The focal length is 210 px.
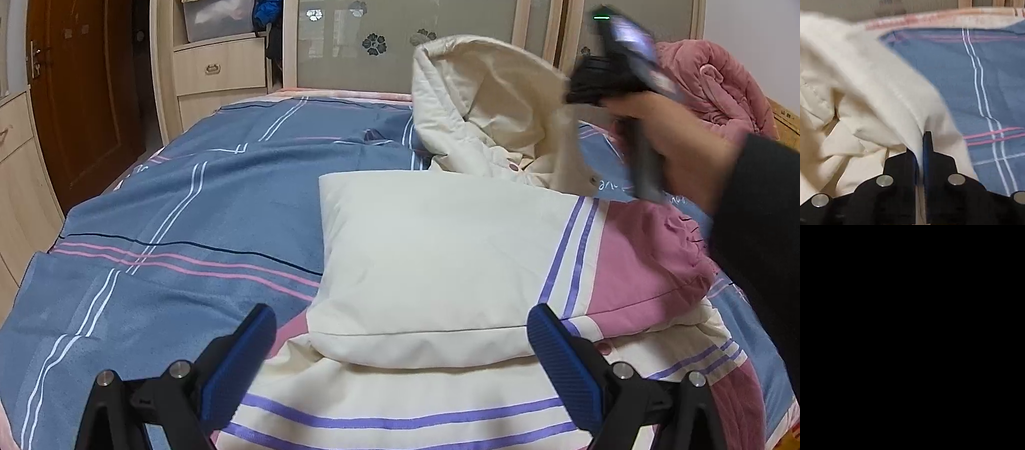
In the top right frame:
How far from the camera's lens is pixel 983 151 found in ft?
0.961

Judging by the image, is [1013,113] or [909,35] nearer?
[1013,113]

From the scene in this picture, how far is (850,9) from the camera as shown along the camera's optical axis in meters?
0.680

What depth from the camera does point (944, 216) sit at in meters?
0.074

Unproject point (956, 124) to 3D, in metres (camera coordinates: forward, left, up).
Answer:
(0.332, -0.069, -0.020)

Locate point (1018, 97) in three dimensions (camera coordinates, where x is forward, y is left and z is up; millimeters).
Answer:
(358, -194, 24)

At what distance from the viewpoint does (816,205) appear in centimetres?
7.1

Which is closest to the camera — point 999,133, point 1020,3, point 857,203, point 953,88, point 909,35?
point 857,203

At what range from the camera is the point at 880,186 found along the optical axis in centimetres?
8.3

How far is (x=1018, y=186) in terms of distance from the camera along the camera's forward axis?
247 millimetres

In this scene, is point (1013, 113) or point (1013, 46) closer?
point (1013, 113)

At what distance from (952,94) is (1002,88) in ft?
0.322

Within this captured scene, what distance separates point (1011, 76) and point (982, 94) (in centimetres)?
9.0

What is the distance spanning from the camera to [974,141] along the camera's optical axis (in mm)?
307

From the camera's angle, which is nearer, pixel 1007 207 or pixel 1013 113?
pixel 1007 207

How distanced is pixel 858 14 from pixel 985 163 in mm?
668

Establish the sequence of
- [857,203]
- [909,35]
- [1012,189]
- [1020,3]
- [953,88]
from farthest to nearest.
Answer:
[1020,3]
[909,35]
[953,88]
[1012,189]
[857,203]

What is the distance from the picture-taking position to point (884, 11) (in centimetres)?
69.7

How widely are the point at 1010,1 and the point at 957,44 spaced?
42.2 centimetres

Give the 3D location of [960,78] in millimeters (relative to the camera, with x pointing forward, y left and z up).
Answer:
(407, -93, 66)

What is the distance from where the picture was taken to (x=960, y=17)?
59.6 centimetres

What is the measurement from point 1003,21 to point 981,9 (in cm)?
10.7

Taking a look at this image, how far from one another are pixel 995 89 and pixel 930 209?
0.345m
